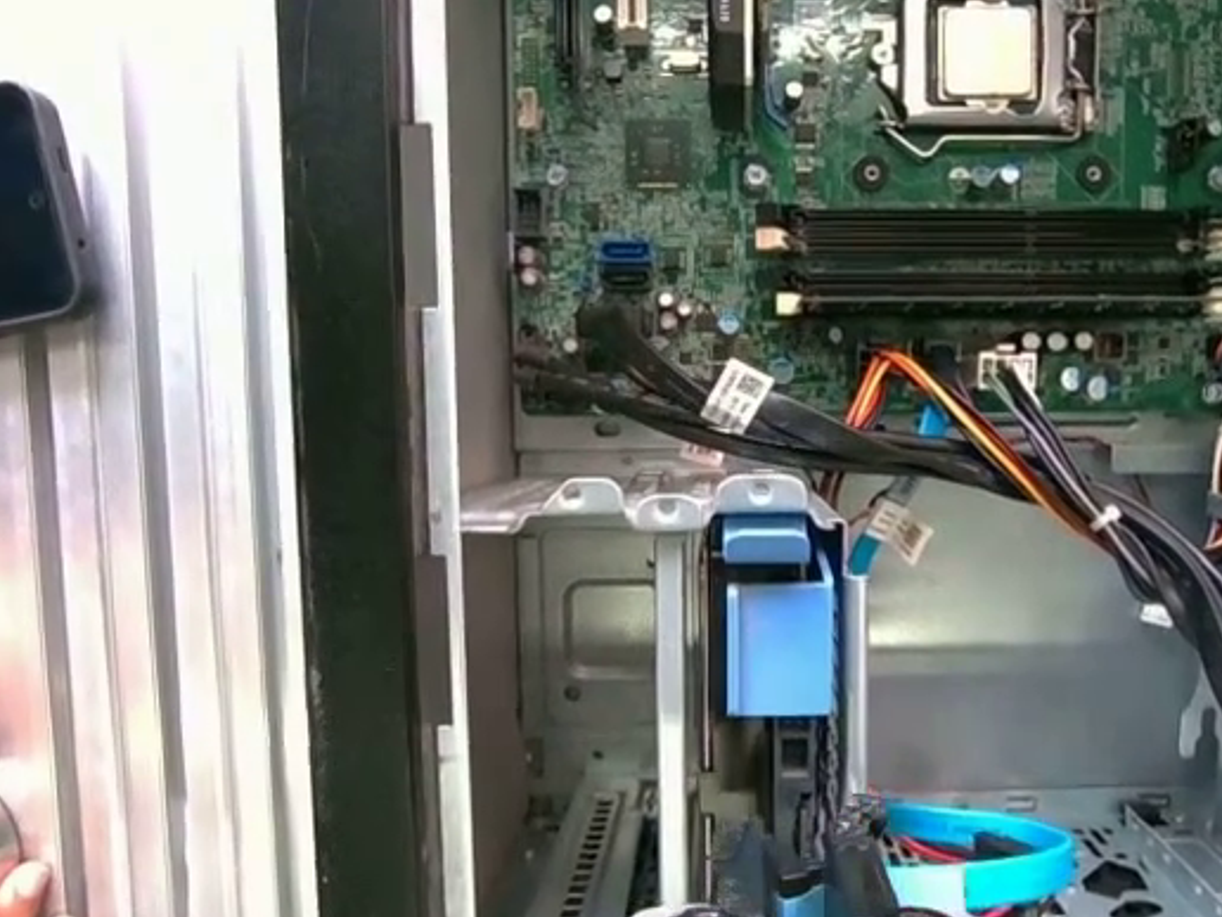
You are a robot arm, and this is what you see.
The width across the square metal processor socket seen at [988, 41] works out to 3 centimeters.
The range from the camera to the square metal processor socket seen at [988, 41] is 31 centimeters.
